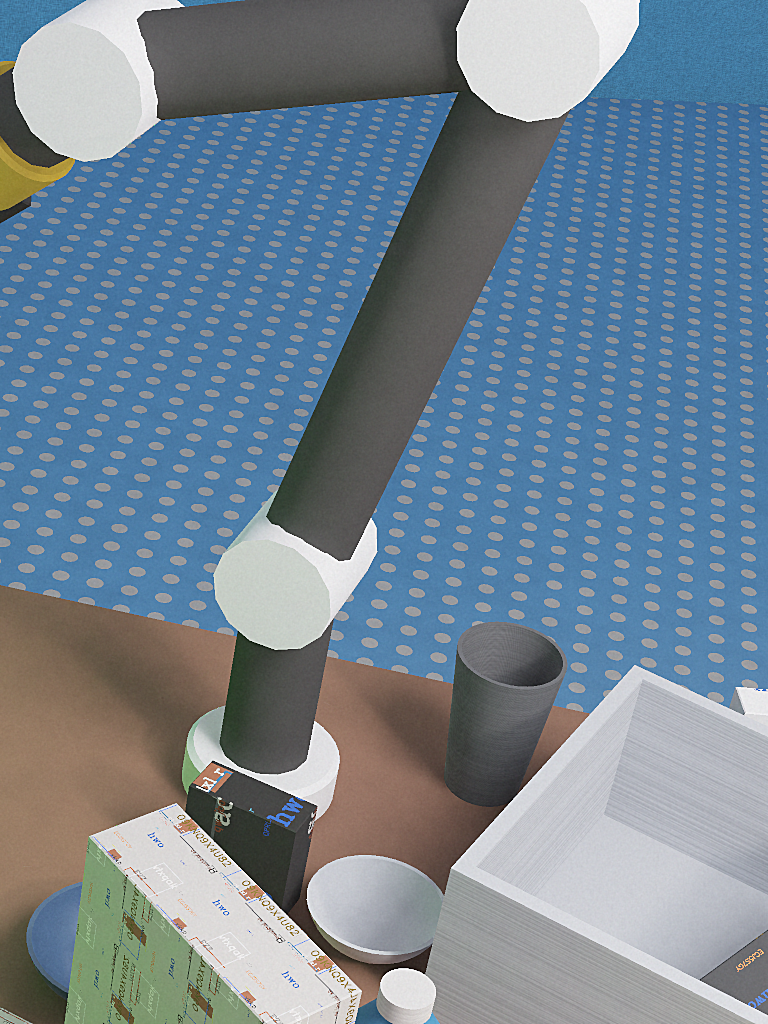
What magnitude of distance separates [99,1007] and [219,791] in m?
0.218

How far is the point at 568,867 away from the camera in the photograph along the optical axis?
4.877 feet

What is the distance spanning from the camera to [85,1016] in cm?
119.7

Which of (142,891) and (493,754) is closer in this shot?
(142,891)

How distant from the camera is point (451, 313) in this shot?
4.167 ft

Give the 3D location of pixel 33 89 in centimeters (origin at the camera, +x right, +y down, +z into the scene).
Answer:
(-19.1, -23.1, 122.9)

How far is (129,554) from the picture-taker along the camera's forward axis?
3290 millimetres

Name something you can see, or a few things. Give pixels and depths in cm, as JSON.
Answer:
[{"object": "bowl", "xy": [375, 908], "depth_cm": 142.0}]

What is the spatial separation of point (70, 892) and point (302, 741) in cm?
19.3

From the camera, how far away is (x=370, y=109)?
4873 mm

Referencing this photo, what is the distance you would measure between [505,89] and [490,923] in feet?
1.545

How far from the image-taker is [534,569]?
3.440 m

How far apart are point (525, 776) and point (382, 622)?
169.1cm

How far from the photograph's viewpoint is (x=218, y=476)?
3512 mm

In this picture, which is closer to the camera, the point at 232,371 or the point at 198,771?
the point at 198,771

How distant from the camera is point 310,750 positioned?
149.3 cm

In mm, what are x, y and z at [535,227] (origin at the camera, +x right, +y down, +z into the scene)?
(303, -569, 4500)

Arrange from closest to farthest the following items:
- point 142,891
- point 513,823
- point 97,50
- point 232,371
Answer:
point 142,891 → point 97,50 → point 513,823 → point 232,371
